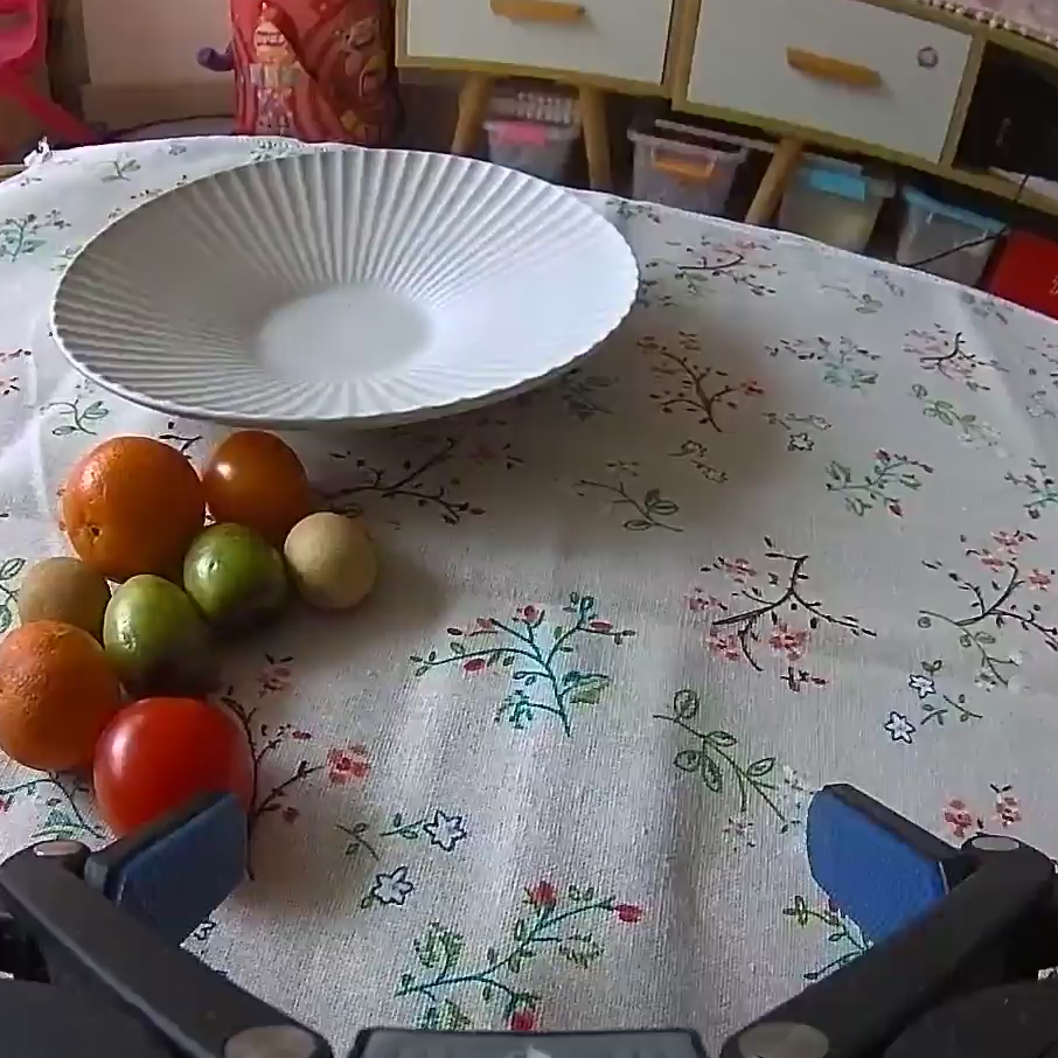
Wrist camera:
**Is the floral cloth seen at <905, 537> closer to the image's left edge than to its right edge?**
no

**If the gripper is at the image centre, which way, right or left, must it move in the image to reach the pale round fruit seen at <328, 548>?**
left

